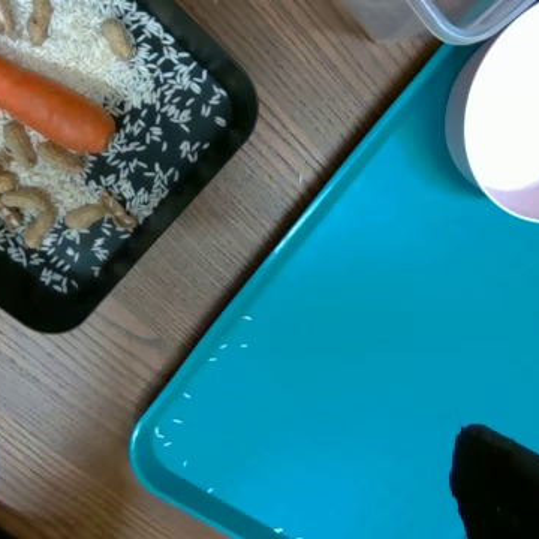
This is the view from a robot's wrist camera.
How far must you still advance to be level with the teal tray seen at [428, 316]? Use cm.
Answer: 22.0
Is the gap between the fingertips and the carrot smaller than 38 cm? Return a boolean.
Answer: True
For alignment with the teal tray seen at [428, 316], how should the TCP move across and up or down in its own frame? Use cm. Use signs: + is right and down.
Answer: [14.4, 10.5]
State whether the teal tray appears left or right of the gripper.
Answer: right
